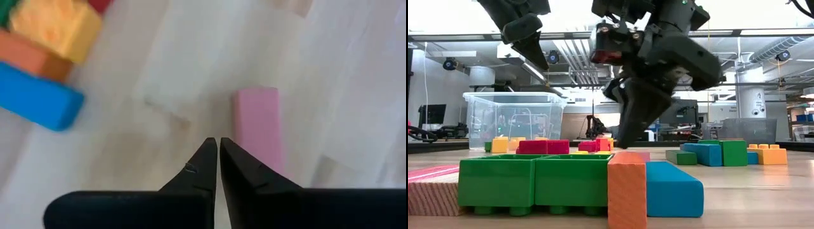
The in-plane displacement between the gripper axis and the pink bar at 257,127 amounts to 2.3 centimetres to the right and 0.5 centimetres up.
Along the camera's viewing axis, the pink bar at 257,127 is 12.3 centimetres out.
